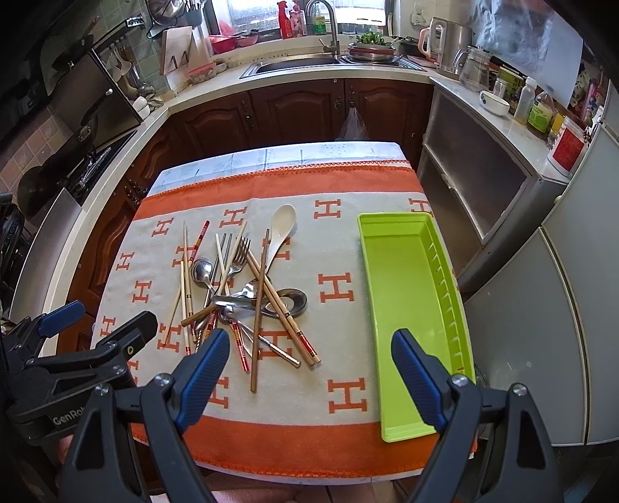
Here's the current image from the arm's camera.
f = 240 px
Work out whether point (338,262) or point (199,84) is the more distant one. Answer in a sentence.
Answer:
Between point (199,84) and point (338,262), the one that lies farther from the camera is point (199,84).
I'd like the distance from the camera to the long lime-green plastic organizer tray at (402,271). Roughly is fine. Answer in a sentence.
Answer:
Looking through the camera, the long lime-green plastic organizer tray at (402,271) is about 33 cm away.
How far back from the lens is point (283,90)? Roughly is fine. Answer in a sentence.
Answer:
Seen from the camera, point (283,90) lies at a depth of 72 cm.
Point (245,224) — depth? Roughly is fine. Answer in a sentence.
Answer:
From the viewpoint of this photo, point (245,224) is 40 cm away.
